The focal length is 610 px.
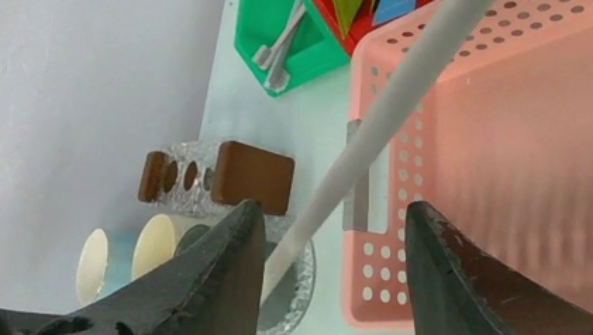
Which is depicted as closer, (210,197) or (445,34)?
(445,34)

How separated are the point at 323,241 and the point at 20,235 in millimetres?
379

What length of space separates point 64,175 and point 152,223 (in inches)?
7.14

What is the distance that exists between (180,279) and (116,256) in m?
0.588

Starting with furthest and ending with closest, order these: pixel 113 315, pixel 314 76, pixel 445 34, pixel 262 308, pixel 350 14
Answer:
pixel 314 76, pixel 262 308, pixel 350 14, pixel 445 34, pixel 113 315

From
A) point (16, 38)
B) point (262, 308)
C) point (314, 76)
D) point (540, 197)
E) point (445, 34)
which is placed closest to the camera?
point (445, 34)

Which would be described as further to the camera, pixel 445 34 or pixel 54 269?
pixel 54 269

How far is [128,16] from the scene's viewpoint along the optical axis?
81.9cm

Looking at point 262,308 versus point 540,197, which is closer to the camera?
point 540,197

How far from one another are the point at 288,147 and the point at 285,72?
0.265 ft

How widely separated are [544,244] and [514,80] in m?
0.121

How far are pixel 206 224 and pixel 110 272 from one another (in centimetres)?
15.1

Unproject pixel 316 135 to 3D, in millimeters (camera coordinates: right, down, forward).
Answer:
(20, -32, 598)

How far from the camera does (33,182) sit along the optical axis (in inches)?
28.77

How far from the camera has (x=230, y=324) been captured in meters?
0.098

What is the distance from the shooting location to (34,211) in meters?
0.729

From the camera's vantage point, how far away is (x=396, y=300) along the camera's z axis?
0.408 metres

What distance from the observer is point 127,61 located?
0.812 meters

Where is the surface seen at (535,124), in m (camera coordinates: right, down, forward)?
(0.162, -0.029, 0.399)

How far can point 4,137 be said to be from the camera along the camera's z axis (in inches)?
28.24

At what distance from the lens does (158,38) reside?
84.2 cm

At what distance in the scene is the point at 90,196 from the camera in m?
0.769

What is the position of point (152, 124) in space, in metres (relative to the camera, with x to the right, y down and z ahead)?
(-0.191, -0.058, 0.825)
